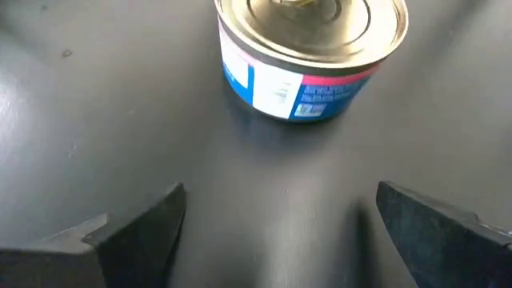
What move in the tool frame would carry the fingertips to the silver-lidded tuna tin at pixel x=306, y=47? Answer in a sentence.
It's 0.8 centimeters right, 5.7 centimeters up and 0.8 centimeters forward in the gripper's frame.

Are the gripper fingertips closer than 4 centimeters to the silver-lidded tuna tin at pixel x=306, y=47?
No

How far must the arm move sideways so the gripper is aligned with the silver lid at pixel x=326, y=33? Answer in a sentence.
The arm's lateral step to align the jaws with the silver lid at pixel x=326, y=33 is 1.7 centimeters right.

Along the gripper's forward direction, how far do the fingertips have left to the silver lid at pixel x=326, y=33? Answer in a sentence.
Only counting the approach direction, the silver lid at pixel x=326, y=33 is forward of the fingertip plane by 1.5 centimeters.

